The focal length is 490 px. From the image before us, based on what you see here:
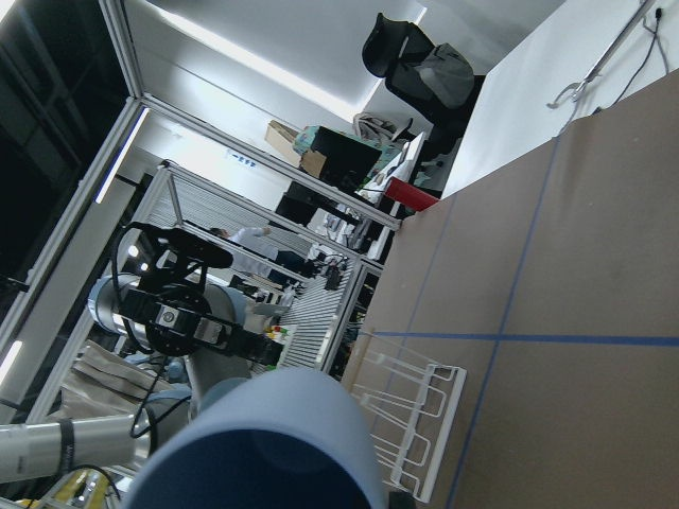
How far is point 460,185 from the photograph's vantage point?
1454 mm

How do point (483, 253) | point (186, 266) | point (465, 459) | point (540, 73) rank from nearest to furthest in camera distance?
1. point (186, 266)
2. point (465, 459)
3. point (483, 253)
4. point (540, 73)

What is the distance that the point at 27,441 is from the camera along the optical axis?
67.0 cm

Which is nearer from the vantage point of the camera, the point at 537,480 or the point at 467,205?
the point at 537,480

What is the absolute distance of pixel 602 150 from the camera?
2.559 ft

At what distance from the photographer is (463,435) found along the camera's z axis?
0.813 m

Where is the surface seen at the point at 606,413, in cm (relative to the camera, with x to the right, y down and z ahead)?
(30.4, 18.3, 55.7)

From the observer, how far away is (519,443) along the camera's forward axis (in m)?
0.676

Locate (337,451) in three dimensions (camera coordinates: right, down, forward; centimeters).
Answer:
(0.0, 5.2, 12.8)

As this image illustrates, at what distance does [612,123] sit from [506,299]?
33.2cm

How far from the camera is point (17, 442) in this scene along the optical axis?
657 mm

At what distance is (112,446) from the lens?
702 mm

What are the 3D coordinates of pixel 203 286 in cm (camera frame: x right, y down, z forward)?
(-15.3, 3.8, 55.0)

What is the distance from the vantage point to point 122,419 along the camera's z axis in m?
0.730

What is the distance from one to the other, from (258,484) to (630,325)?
0.535 meters

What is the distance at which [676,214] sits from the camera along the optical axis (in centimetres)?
58.5

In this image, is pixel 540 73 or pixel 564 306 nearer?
pixel 564 306

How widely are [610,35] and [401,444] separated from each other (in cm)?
90.8

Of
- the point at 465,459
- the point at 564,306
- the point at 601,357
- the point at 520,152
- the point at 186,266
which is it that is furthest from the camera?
the point at 520,152

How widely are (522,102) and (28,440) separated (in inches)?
49.21

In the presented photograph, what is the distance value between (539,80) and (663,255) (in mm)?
773

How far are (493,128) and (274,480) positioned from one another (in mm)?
1341

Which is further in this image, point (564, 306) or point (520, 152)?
point (520, 152)
